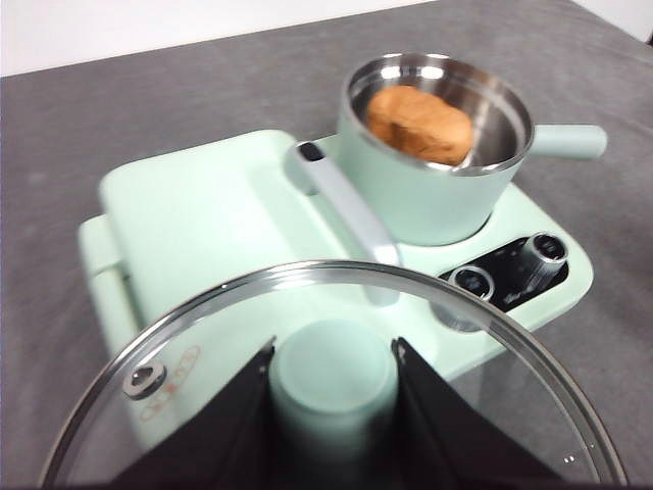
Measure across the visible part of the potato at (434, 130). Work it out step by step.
Physical size ≈ 9.5 cm
Opposite edges: (367, 103), (472, 145)
Size in the image = sqrt((472 - 367)^2 + (145 - 103)^2) = 113 px
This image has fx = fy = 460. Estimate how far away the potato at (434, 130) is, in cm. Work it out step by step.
Depth = focal length * physical size / size in the image = 460 * 9.5 / 113 = 38.7 cm
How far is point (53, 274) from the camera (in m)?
0.404
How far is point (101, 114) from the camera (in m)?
0.547
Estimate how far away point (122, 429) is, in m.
0.147
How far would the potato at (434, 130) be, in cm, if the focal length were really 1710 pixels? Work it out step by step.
Depth = focal length * physical size / size in the image = 1710 * 9.5 / 113 = 143.8 cm
